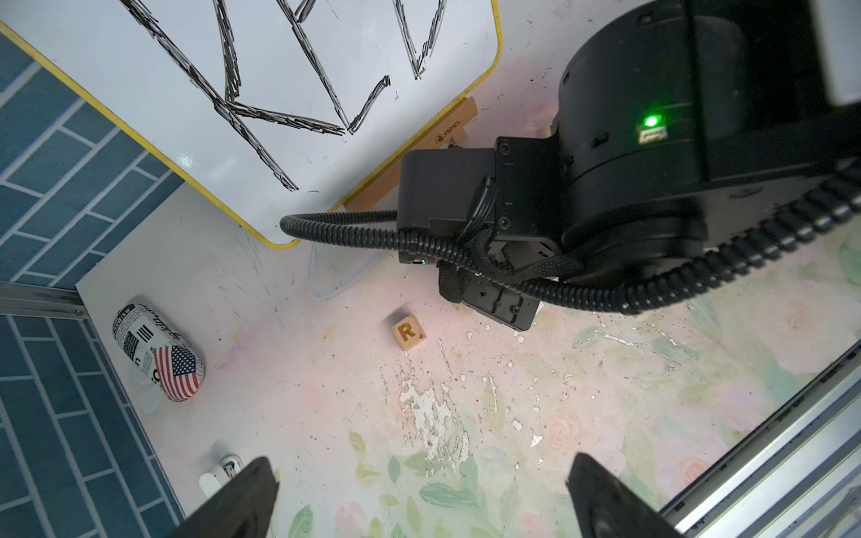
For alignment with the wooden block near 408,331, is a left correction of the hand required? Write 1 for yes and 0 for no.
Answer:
1
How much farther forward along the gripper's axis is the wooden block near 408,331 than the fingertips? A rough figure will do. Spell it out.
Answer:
Twenty-three centimetres.
